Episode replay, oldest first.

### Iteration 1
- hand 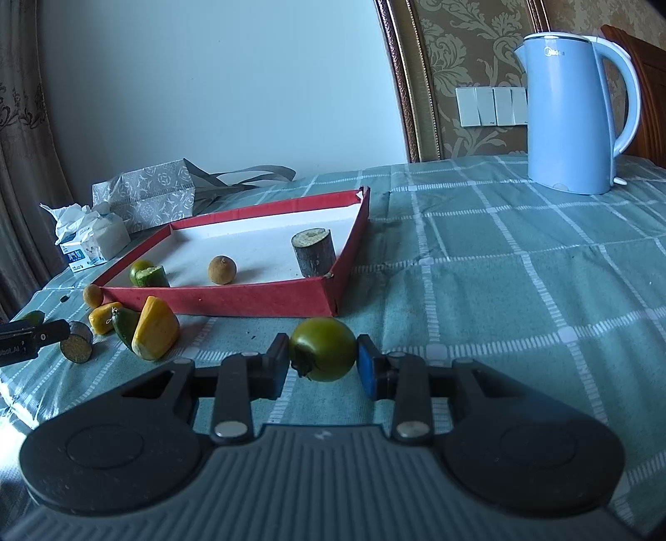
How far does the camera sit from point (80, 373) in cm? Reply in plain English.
In this image, the depth of point (80, 373) is roughly 21.4 cm.
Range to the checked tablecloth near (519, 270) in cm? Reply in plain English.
In this image, the depth of the checked tablecloth near (519, 270) is roughly 21.3 cm.
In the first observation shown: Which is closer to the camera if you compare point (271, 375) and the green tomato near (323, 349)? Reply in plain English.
Of point (271, 375) and the green tomato near (323, 349), the shallower in depth is point (271, 375).
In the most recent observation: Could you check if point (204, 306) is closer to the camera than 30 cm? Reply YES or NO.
YES

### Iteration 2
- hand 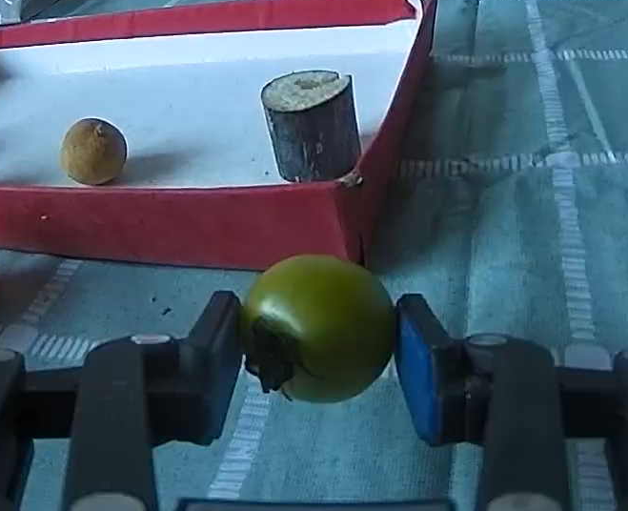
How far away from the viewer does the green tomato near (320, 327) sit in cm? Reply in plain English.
The estimated depth of the green tomato near (320, 327) from the camera is 12.8 cm.
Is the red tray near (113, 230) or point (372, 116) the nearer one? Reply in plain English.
Of point (372, 116) and the red tray near (113, 230), the one nearer the lens is the red tray near (113, 230).
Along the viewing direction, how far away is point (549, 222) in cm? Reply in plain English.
Along the camera's viewing axis, point (549, 222) is 23.2 cm out.
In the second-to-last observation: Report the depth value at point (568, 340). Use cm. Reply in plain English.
The depth of point (568, 340) is 14.2 cm.
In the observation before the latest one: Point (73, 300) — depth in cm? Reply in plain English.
The camera is separated from point (73, 300) by 36.7 cm.

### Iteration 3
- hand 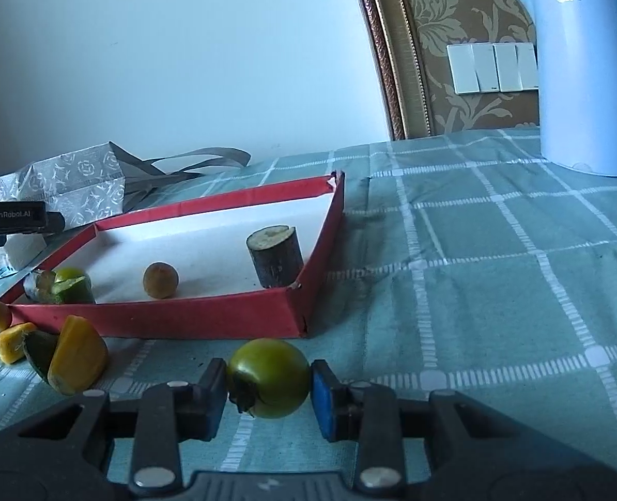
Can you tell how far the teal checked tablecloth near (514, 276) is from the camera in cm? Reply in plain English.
The depth of the teal checked tablecloth near (514, 276) is 22.3 cm.
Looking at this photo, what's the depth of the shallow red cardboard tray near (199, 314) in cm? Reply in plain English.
Along the camera's viewing axis, the shallow red cardboard tray near (199, 314) is 21.5 cm out.

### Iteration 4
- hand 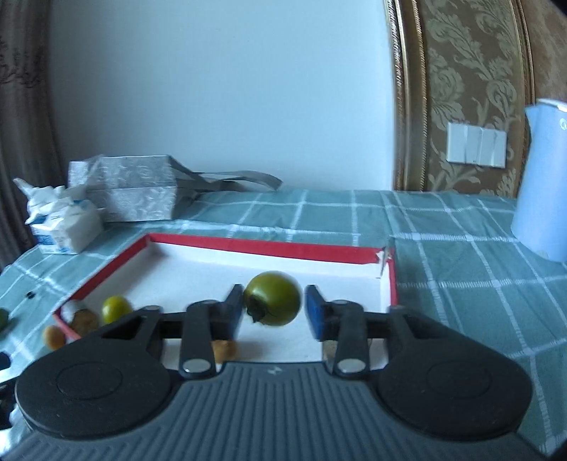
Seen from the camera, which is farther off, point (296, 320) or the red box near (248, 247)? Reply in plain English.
For point (296, 320) versus the red box near (248, 247), the deeper object is the red box near (248, 247).
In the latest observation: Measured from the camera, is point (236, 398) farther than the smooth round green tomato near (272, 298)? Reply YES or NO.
NO
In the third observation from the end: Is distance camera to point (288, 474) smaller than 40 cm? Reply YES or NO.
YES
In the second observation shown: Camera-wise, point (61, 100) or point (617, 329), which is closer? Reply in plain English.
Between point (61, 100) and point (617, 329), the one more in the foreground is point (617, 329).
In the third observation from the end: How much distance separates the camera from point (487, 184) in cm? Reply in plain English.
Relative to the camera, point (487, 184) sits at a depth of 25.5 cm.
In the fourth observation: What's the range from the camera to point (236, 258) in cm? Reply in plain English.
The range from the camera to point (236, 258) is 30.9 cm.
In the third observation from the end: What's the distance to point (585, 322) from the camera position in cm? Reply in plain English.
The estimated depth of point (585, 322) from the camera is 19.2 cm.
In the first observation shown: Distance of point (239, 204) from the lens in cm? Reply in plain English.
Point (239, 204) sits 56.9 cm from the camera.
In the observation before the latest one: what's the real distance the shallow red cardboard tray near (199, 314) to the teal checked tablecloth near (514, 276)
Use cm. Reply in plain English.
The actual distance between the shallow red cardboard tray near (199, 314) and the teal checked tablecloth near (514, 276) is close to 19.8 cm.
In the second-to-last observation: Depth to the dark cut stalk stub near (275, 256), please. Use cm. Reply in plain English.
The camera's distance to the dark cut stalk stub near (275, 256) comes out to 25.2 cm.
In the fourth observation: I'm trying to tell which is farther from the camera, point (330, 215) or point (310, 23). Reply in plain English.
Of the two, point (330, 215) and point (310, 23), the farther is point (310, 23).
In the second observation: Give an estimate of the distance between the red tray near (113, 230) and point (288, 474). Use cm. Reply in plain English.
The distance separating the red tray near (113, 230) and point (288, 474) is roughly 11.0 cm.
